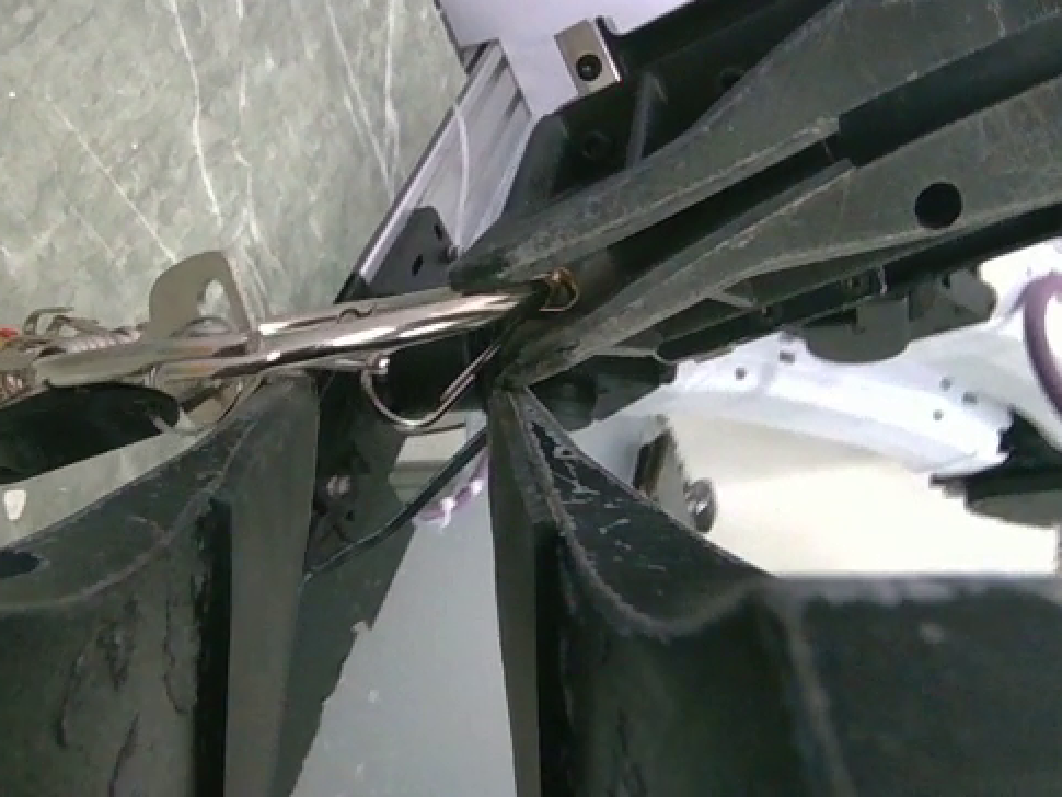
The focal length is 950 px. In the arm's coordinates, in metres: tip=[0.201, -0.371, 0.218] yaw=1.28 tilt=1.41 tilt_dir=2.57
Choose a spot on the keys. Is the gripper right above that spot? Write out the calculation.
Keys: pixel (29, 408)
Where the gripper would land: (399, 388)
Error right in the image ≈ -0.033 m
Error up in the image ≈ -0.006 m
Image right, in the arm's axes = (cos(yaw), sin(yaw)) = (cos(1.28), sin(1.28)) = (0.287, 0.958)
Image up, in the arm's axes = (-sin(yaw), cos(yaw)) = (-0.958, 0.287)
Move = error right × image right + error up × image up = -0.033 × (0.287, 0.958) + (-0.006) × (-0.958, 0.287) = (-0.004, -0.033) m
Goal = tip + move = (0.201, -0.371) + (-0.004, -0.033) = (0.197, -0.404) m
Length of the move = √((-0.004)² + (-0.033)²) = 0.033 m
Lined up (within 0.02 m)? 0.033 ≥ 0.02, so no
